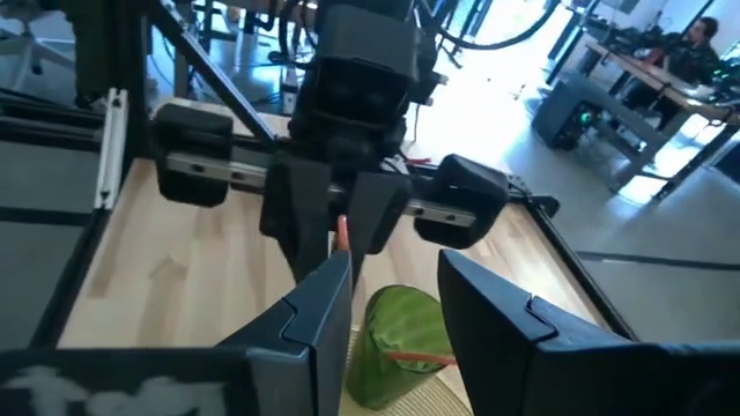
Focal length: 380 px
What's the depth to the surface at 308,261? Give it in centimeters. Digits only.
16.5

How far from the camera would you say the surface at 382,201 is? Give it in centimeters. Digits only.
17.9

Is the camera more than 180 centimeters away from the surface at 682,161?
yes

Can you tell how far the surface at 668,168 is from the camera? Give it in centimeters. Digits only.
326.4

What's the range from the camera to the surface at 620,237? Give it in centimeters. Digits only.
258.9

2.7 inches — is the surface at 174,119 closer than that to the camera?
no

